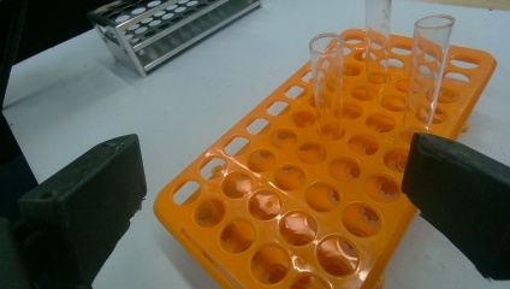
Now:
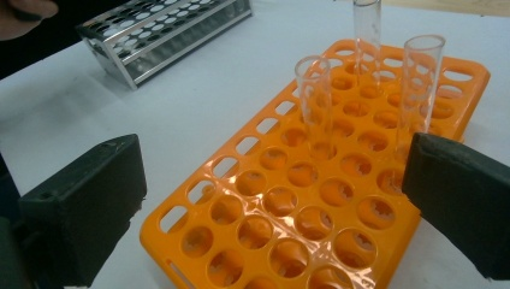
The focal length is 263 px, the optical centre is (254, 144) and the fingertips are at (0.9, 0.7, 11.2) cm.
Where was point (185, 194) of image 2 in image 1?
[198, 170]
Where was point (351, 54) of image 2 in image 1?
[360, 43]
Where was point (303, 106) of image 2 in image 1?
[317, 84]
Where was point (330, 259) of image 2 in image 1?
[337, 229]
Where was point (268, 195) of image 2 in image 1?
[278, 172]
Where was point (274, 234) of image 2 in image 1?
[283, 206]
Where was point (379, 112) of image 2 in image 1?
[386, 96]
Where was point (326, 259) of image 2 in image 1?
[334, 229]
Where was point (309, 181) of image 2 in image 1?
[318, 159]
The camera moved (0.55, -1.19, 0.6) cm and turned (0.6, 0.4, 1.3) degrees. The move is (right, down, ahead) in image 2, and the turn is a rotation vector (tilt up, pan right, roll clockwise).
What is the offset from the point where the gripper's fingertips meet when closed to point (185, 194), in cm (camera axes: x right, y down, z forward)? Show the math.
Same point in image 1: (198, 170)
Lens distortion: small
Without the rotation = (198, 170) rotated by (-0.6, -0.4, -1.3) degrees = (197, 174)
Disparity in y = 174 - 194 = -20 px
Pixels from centre = 174 - 144 = 30 px
Depth = (focal length · move down - pixels from centre · move ahead) / disparity = (263 · (-1.19) - 30 · 0.6) / (-20) = (-312.97 - 18) / (-20) = -330.97 / (-20) = 16.5 cm
Right of the camera = (x - centre x) · depth / focal length = (185 - 254) · 16.5 / 263 = -4.3 cm
Down from the camera = (y - centre y) · depth / focal length = (194 - 144) · 16.5 / 263 = 3.1 cm
From the fingertips = (right, down, depth) - fingertips = (-4.3, 3.1, 16.5) - (0.9, 0.7, 11.2) = (-5.2, 2.4, 5.3) cm
Between the fingers? no
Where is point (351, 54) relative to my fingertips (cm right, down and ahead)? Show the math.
Same point in image 1: (360, 43)
Lens distortion: small, but there's too little parallax to triangulate reliably
Depth by eye ≈ 23.2 cm
Right of the camera ≈ 8.7 cm
Down from the camera ≈ -8.0 cm
From the fingertips = (right, down, depth) - fingertips = (8.7, -8.0, 23.2) - (0.9, 0.7, 11.2) = (7.8, -8.7, 12.0) cm
Between the fingers? no
